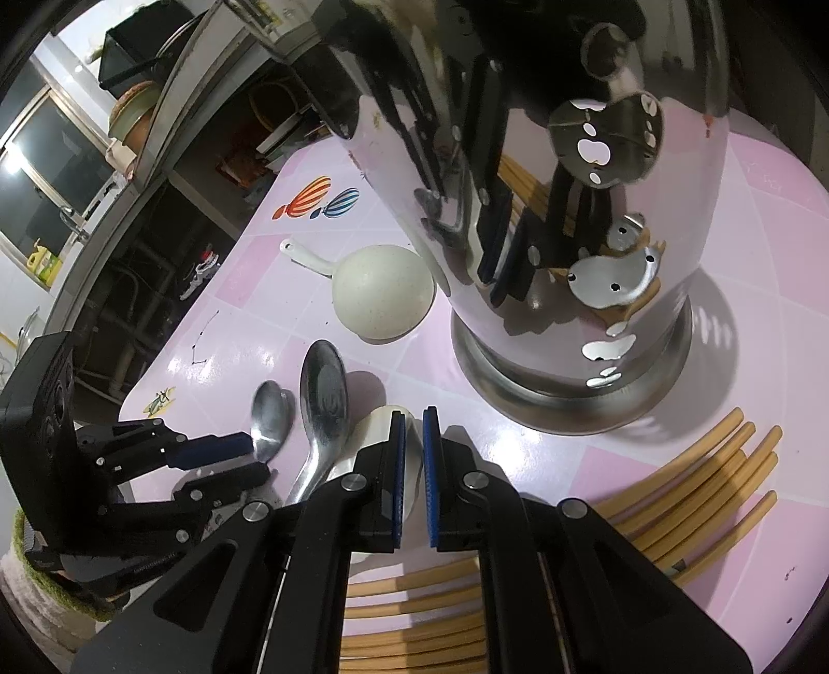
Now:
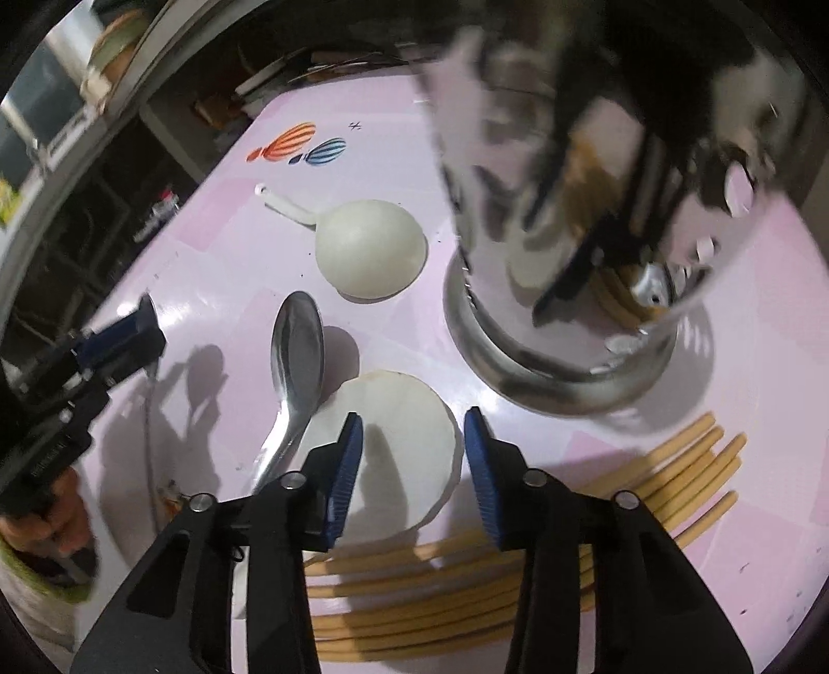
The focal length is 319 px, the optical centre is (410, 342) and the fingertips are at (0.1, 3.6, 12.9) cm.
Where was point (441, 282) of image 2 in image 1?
[449, 316]
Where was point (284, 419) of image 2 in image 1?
[315, 454]
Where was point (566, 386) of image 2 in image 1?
[572, 403]
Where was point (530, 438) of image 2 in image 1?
[542, 459]
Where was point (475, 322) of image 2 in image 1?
[478, 350]
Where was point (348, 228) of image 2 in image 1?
[361, 274]
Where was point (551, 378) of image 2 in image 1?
[555, 397]
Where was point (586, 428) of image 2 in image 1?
[599, 443]
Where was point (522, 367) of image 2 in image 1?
[526, 390]
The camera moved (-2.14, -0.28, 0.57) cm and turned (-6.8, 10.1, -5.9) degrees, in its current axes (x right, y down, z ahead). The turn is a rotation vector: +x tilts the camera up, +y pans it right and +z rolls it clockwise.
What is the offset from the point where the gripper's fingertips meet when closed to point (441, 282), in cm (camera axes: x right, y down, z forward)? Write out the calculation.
Same point in image 1: (449, 316)
Lens distortion: small
Without the rotation = (449, 316) rotated by (6.8, -10.1, 5.9) degrees = (397, 279)
Parallax in x = 397 − 441 = -44 px
Pixels from centre = 397 − 410 = -13 px
Depth = (focal length × move right − pixels from centre × move ahead) / parallax = (319 × (-2.14) − (-13) × 0.57) / (-44) = (-682.66 − (-7.41)) / (-44) = -675.25 / (-44) = 15.3 cm
Right of the camera = (x − centre x) × depth / focal length = (441 − 410) × 15.3 / 319 = 1.5 cm
Down from the camera = (y − centre y) × depth / focal length = (282 − 342) × 15.3 / 319 = -2.9 cm
From the fingertips = (right, down, depth) − fingertips = (1.5, -2.9, 15.3) − (0.1, 3.6, 12.9) = (1.4, -6.5, 2.4) cm
Would the fingertips close on that exact spot? no
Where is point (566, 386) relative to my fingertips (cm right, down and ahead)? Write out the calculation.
Same point in image 1: (572, 403)
Lens distortion: significant, but it mostly cancels in the depth
Without the rotation = (572, 403) rotated by (6.8, -10.1, 5.9) degrees = (500, 374)
Parallax in x = 500 − 566 = -66 px
Pixels from centre = 500 − 410 = 90 px
Depth = (focal length × move right − pixels from centre × move ahead) / parallax = (319 × (-2.14) − 90 × 0.57) / (-66) = (-682.66 − 51.3) / (-66) = -733.96 / (-66) = 11.1 cm
Right of the camera ≈ 6.0 cm
Down from the camera ≈ 1.7 cm
From the fingertips = (right, down, depth) − fingertips = (6.0, 1.7, 11.1) − (0.1, 3.6, 12.9) = (5.9, -1.9, -1.8) cm
Would the fingertips close on that exact spot? no
